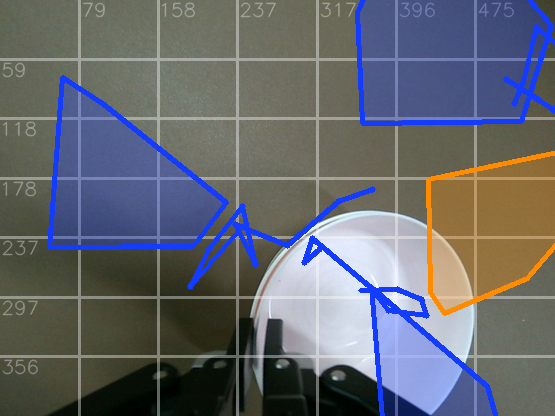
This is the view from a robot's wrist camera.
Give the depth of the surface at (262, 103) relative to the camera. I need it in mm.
~196 mm

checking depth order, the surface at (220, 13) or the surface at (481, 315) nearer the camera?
the surface at (220, 13)

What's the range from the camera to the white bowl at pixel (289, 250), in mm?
~178 mm

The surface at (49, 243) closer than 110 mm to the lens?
no

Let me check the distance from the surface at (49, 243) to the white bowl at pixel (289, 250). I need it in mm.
~127 mm

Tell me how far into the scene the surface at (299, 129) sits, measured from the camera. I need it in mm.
~202 mm

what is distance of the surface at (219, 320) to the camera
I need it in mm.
~199 mm

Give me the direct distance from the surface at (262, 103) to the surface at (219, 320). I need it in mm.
~130 mm

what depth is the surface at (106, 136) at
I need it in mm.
~179 mm

